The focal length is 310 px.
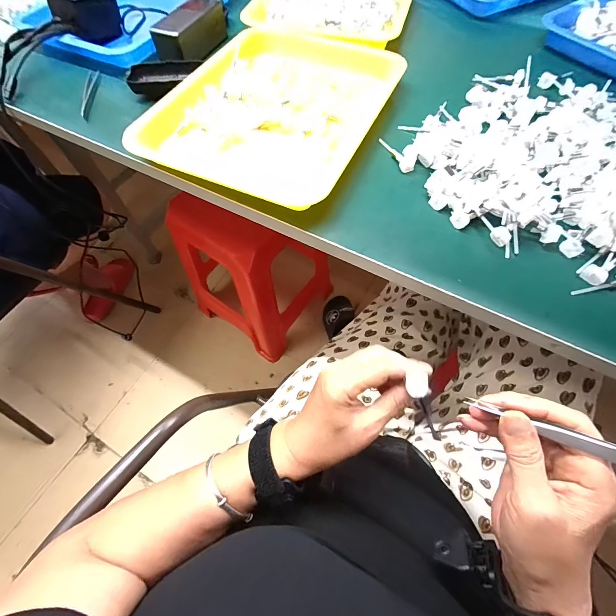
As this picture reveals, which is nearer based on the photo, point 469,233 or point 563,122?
point 469,233

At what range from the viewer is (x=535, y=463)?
0.664ft

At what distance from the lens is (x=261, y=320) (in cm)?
83.7

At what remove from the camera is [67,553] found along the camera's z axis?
246 mm

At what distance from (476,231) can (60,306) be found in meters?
1.42

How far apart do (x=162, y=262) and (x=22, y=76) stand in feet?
2.71

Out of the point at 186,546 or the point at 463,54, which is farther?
the point at 463,54

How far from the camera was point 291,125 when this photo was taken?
0.41m

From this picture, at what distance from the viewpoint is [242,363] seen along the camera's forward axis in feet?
3.46

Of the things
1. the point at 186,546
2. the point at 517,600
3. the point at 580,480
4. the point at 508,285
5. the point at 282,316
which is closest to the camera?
the point at 580,480

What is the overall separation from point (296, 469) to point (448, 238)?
0.27 m

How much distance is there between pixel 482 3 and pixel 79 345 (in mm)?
1383

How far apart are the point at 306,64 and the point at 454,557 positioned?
613mm

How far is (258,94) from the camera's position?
0.44 metres

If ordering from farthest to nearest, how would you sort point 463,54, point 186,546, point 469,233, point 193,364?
point 193,364
point 463,54
point 469,233
point 186,546

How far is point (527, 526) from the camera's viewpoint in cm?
19.5

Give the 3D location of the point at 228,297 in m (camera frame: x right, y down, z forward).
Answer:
(-0.297, -0.040, 1.180)

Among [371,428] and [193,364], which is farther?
[193,364]

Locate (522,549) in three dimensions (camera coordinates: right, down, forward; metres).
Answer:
(0.136, 0.153, 0.199)

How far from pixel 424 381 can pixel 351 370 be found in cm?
5.8

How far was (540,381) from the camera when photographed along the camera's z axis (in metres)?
0.40

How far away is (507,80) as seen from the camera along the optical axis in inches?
17.82

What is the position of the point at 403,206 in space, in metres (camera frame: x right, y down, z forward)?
(0.106, -0.113, 0.350)
